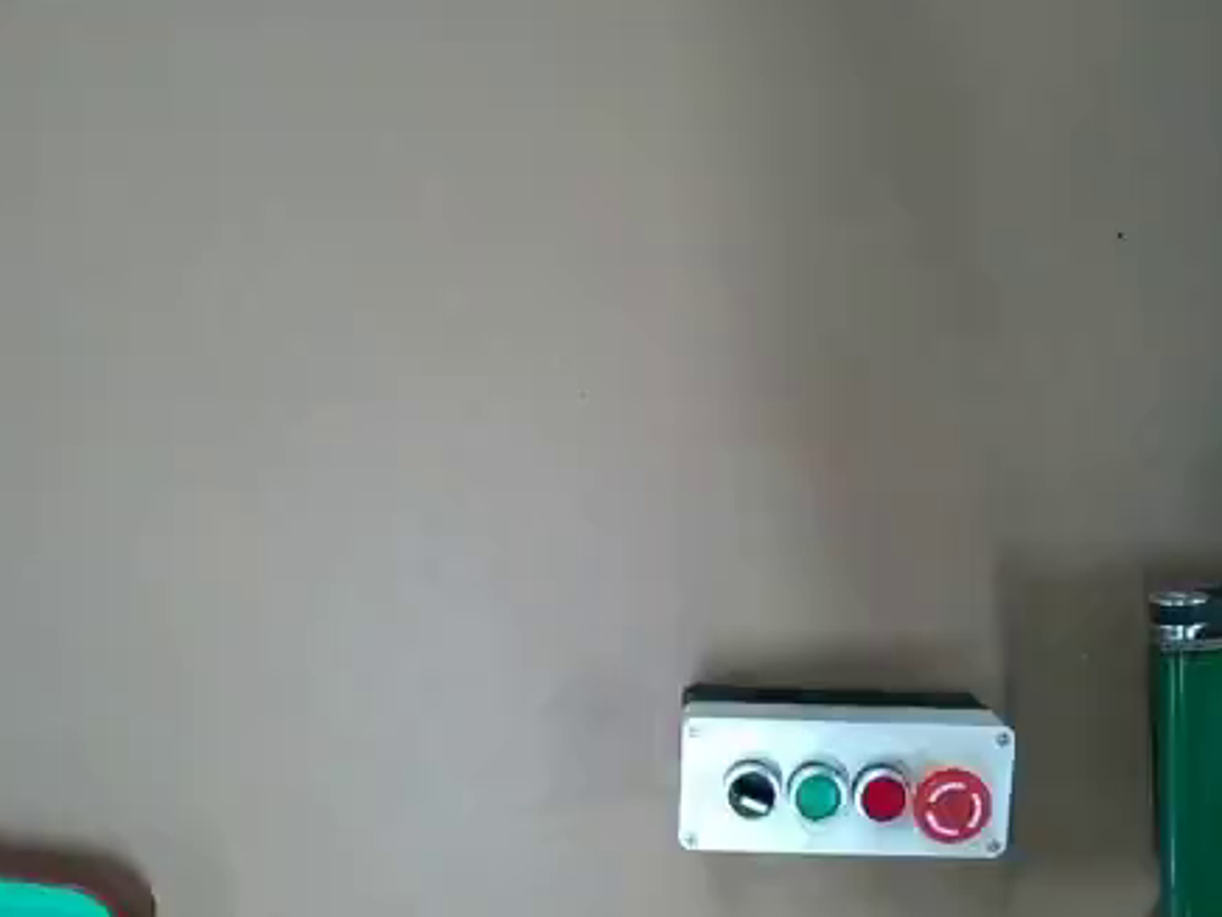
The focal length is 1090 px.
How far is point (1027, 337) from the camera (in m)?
0.589
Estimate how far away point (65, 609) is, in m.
0.608
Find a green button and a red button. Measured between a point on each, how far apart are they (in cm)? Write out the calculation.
Green button: at (819, 792), depth ≈ 54.8 cm
Red button: at (951, 797), depth ≈ 53.9 cm
Offset in the image plane ≈ 6.4 cm
Depth offset = 54.8 - 53.9 = 0.9 cm
Straight-line distance = √(offset in the image plane² + depth offset²) = √(6.4² + 0.9²) = 6.5 cm
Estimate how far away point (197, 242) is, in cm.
57.8
